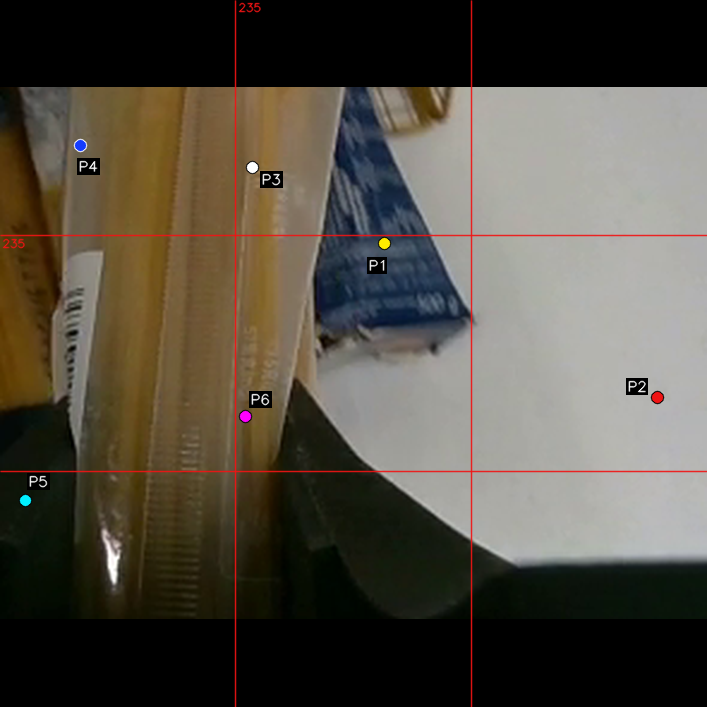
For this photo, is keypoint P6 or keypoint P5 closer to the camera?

Keypoint P5.

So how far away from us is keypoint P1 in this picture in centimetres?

31.2 centimeters.

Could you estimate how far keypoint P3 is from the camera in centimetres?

13.4 centimeters.

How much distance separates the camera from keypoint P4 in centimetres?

14.1 centimeters.

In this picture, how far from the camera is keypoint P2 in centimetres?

39.3 centimeters.

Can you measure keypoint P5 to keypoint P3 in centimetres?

6.1 centimeters.

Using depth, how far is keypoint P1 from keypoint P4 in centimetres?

17.8 centimeters.

